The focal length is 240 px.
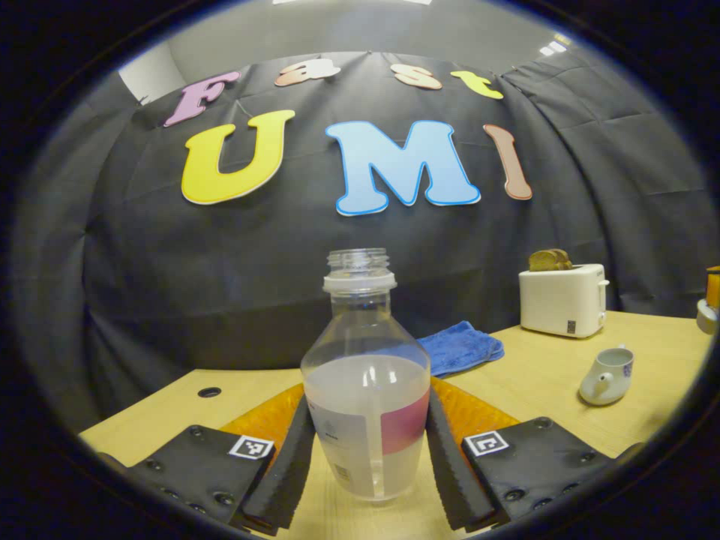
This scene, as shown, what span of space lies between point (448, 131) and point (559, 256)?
0.52 m

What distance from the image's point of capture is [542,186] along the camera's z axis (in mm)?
603

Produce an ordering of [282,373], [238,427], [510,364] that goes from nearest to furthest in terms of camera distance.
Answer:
[238,427] < [510,364] < [282,373]

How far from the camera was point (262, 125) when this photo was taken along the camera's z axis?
544 mm

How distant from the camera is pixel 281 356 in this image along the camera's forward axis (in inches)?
20.74

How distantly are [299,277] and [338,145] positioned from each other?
0.41m

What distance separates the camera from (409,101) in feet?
1.97

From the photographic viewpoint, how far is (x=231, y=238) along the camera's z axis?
51.7 centimetres

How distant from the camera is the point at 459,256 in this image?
57.0 cm

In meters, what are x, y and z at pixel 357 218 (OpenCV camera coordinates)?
(-0.006, -0.136, 0.546)

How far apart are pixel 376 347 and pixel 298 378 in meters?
0.45

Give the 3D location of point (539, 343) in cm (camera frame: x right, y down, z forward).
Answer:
(38.6, 17.7, 38.6)

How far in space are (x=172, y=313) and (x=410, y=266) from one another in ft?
2.10

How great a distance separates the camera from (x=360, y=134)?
56.2 cm

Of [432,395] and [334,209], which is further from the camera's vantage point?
[334,209]

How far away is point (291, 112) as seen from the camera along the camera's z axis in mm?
557

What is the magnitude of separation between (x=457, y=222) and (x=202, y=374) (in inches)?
31.67

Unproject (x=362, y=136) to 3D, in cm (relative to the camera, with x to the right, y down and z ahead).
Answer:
(0.7, -41.2, 56.1)

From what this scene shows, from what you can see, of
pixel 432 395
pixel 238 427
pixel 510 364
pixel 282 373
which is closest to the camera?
pixel 238 427

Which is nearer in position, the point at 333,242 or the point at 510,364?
the point at 510,364

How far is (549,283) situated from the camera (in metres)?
0.43

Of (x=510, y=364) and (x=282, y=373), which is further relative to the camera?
(x=282, y=373)

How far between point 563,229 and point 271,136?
0.98m
